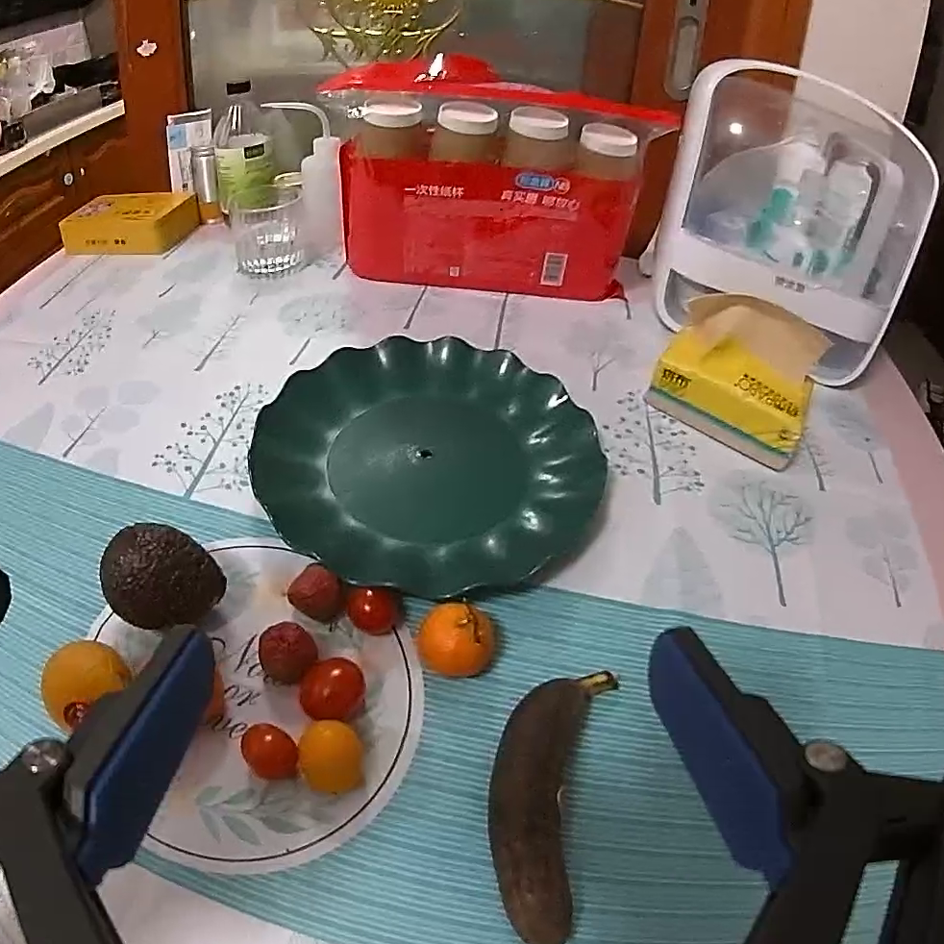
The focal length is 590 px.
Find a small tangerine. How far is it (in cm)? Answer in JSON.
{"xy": [455, 639], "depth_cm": 29.1}
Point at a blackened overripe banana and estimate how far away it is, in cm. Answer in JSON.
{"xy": [534, 807], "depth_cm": 23.0}
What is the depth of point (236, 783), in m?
0.256
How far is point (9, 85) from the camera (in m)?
1.073
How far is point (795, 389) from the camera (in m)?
0.419
